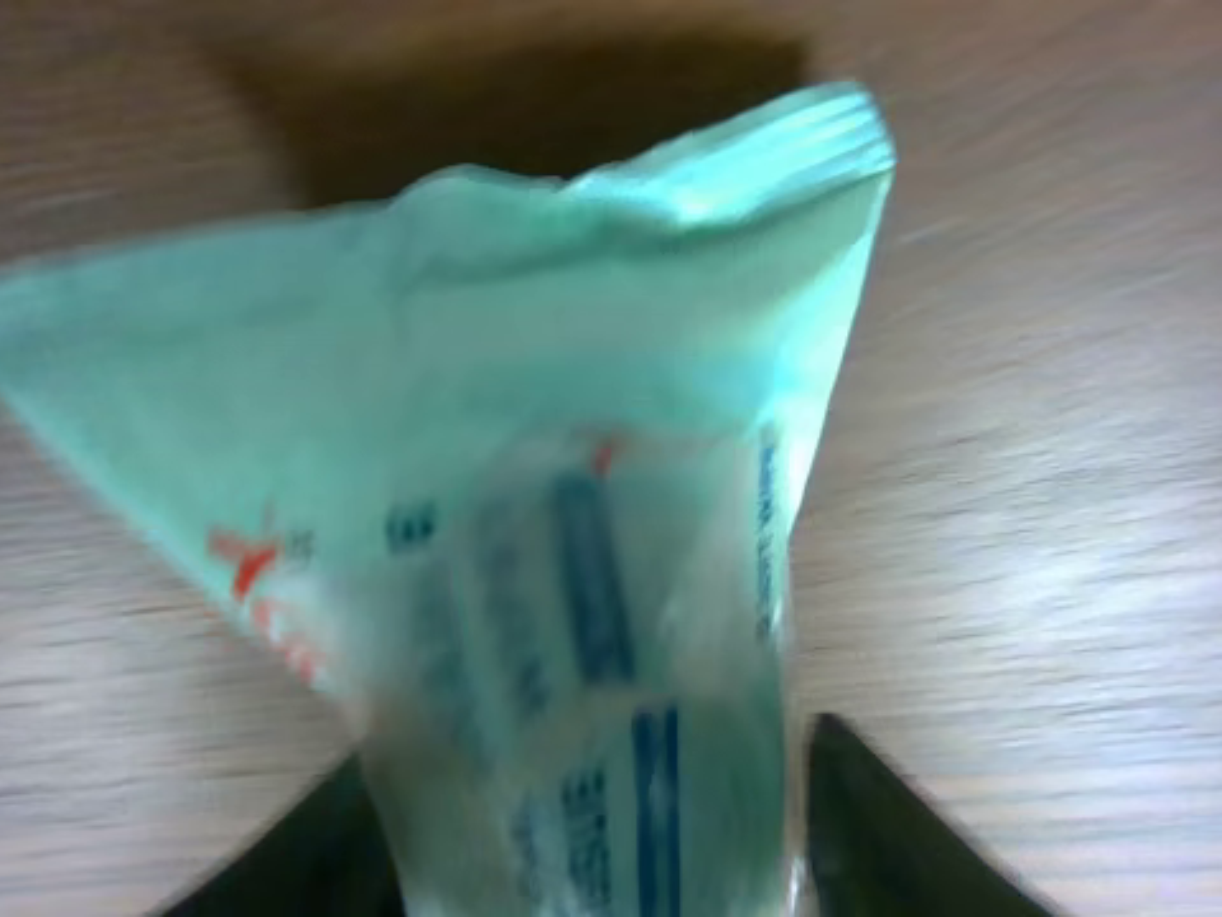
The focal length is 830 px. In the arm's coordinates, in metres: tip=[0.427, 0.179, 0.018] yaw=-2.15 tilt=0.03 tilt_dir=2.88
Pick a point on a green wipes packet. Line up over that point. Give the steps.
Green wipes packet: at (439, 408)
Going straight down, the gripper lands at: (601, 626)
Gap right in the image ≈ -0.017 m
Gap up in the image ≈ 0.038 m
Image right, in the arm's axes = (cos(yaw), sin(yaw)) = (cos(-2.15), sin(-2.15)) = (-0.547, -0.837)
Image up, in the arm's axes = (-sin(yaw), cos(yaw)) = (0.837, -0.547)
Move = gap right × image right + gap up × image up = -0.017 × (-0.547, -0.837) + 0.038 × (0.837, -0.547) = (0.041, -0.007) m
Goal = tip + move = (0.427, 0.179) + (0.041, -0.007) = (0.468, 0.172) m
Length of the move = √(0.041² + (-0.007)²) = 0.042 m
Lined up to begin with (within 0.02 m)? 0.042 ≥ 0.02, so no
